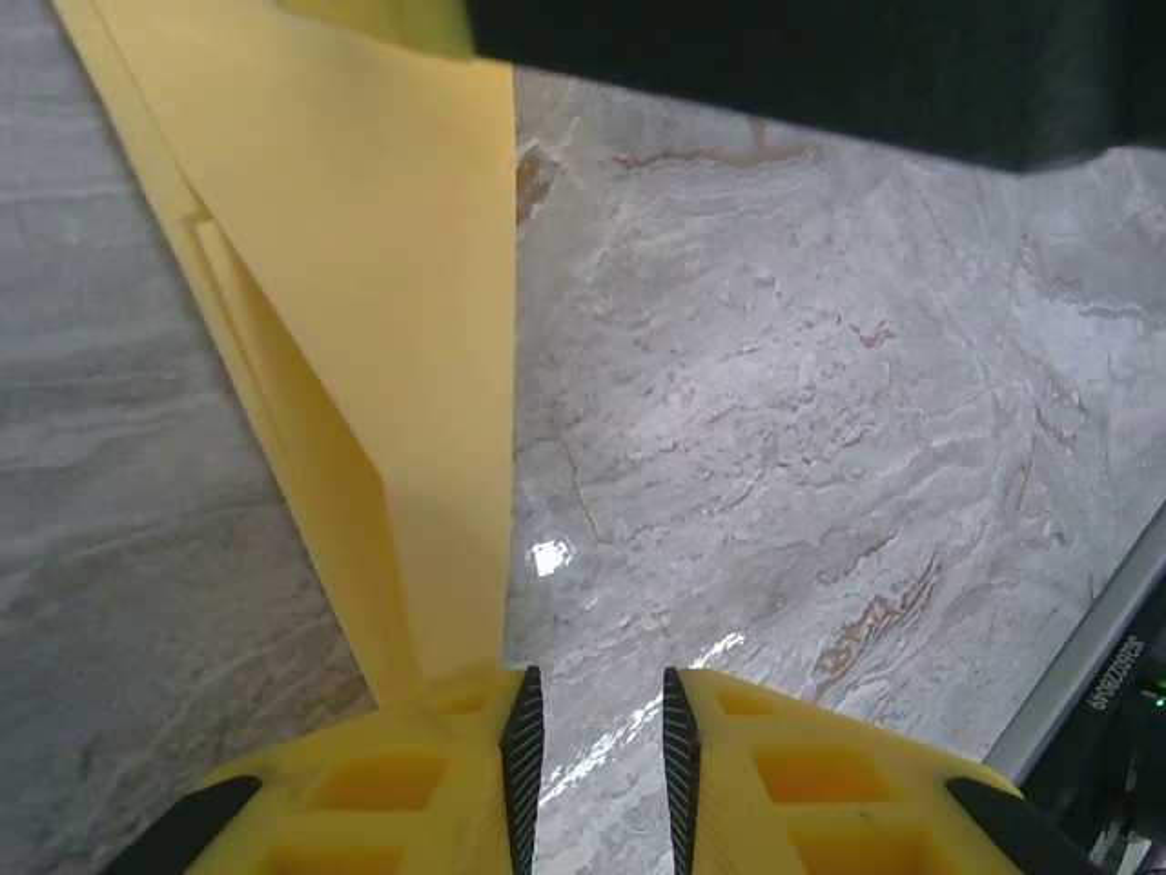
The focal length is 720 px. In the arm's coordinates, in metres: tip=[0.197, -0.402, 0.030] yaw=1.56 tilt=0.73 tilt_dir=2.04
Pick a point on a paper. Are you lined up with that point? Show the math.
Paper: at (385, 274)
Spot straight below the gripper: (533, 663)
Offset right in the picture ≈ -0.022 m
Offset up in the picture ≈ 0.055 m
Picture right, in the arm's axes = (cos(yaw), sin(yaw)) = (cos(1.56), sin(1.56)) = (0.011, 1.000)
Picture up, in the arm's axes = (-sin(yaw), cos(yaw)) = (-1.000, 0.011)
Move = offset right · picture right + offset up · picture up = -0.022 · (0.011, 1.000) + 0.055 · (-1.000, 0.011) = (-0.055, -0.021) m
Target = tip + move = (0.197, -0.402) + (-0.055, -0.021) = (0.142, -0.423) m
Length of the move = √((-0.055)² + (-0.021)²) = 0.059 m
Lined up (within 0.02 m)? 0.059 ≥ 0.02, so no
